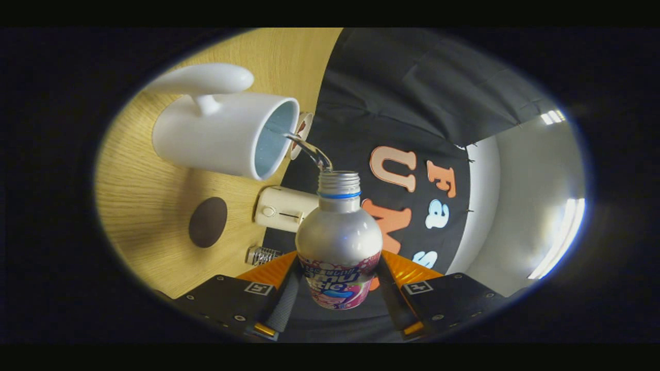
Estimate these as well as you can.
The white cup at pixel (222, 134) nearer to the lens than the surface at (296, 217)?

Yes.

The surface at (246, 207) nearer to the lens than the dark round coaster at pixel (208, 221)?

No.

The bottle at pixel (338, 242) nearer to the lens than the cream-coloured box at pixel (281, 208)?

Yes.

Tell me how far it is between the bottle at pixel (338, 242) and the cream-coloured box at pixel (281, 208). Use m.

0.378 m.

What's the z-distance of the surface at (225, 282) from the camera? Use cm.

6.8 cm.

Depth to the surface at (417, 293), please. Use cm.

6.4 cm.

